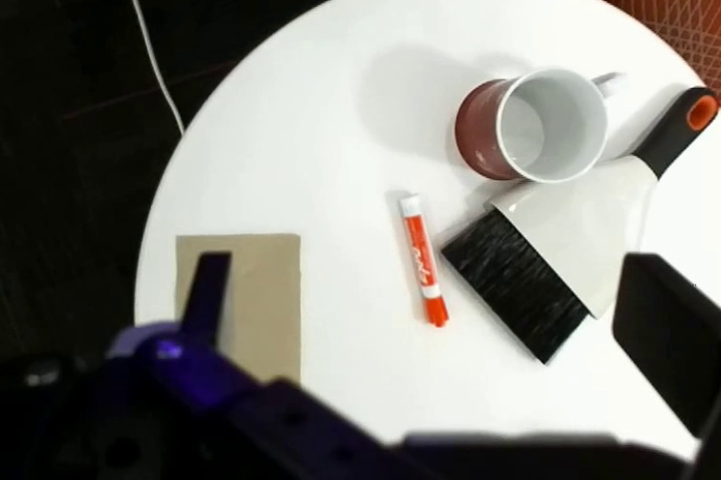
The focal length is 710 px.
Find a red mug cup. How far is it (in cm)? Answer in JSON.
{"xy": [530, 120], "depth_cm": 63.9}
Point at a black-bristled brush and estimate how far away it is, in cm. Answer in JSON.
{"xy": [539, 253], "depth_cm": 62.5}
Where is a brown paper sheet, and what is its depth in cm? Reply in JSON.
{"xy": [259, 333], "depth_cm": 61.8}
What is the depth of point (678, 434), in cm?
69.0
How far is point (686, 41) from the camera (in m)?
0.989
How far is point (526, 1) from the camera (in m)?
0.639
